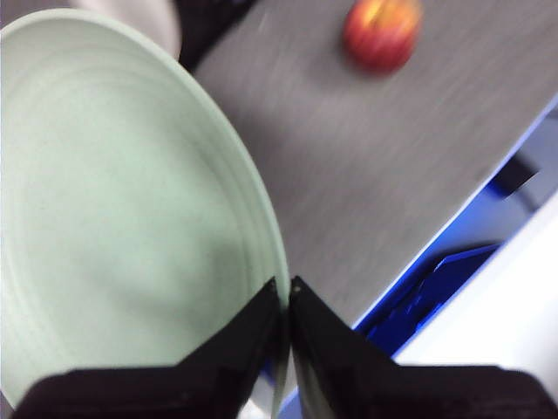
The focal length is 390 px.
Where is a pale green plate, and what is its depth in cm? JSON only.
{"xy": [113, 201], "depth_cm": 17.6}
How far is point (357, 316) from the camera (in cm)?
37.8
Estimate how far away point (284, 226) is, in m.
0.41
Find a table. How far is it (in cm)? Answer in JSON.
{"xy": [349, 174], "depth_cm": 41.4}
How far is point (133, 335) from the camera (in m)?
0.18
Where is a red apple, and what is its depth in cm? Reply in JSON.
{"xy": [381, 33], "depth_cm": 39.2}
